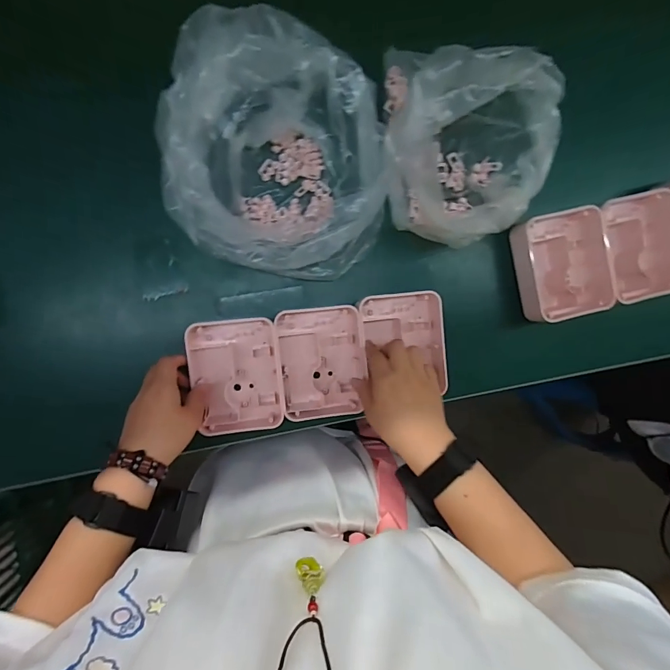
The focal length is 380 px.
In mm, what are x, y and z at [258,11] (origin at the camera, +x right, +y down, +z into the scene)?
(-76, -317, 380)

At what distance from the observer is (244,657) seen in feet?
0.586

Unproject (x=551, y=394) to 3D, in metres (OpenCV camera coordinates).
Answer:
(0.633, 0.175, 1.138)

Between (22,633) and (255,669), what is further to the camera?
(22,633)

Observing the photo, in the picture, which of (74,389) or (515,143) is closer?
(515,143)

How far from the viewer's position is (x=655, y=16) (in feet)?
2.790

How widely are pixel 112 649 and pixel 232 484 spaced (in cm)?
21.2

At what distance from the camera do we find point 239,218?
0.434 metres

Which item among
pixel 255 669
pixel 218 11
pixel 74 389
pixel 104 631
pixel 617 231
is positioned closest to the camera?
pixel 255 669

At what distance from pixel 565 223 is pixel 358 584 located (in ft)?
1.572

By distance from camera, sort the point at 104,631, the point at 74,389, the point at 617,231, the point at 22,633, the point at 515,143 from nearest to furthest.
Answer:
the point at 104,631, the point at 22,633, the point at 515,143, the point at 617,231, the point at 74,389

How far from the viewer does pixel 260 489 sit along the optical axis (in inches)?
15.42

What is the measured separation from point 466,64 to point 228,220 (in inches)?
10.67

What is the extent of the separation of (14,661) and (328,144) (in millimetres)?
486

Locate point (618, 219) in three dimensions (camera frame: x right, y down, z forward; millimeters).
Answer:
(360, -147, 497)

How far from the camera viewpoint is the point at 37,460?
0.602 metres

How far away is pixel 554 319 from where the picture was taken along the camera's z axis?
18.62 inches

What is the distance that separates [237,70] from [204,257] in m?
0.190

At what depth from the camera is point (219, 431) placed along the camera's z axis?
0.434 m

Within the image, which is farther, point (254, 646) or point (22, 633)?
point (22, 633)

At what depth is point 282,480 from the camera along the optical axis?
397mm

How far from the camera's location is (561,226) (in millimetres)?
495

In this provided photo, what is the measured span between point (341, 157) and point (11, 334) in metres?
0.530
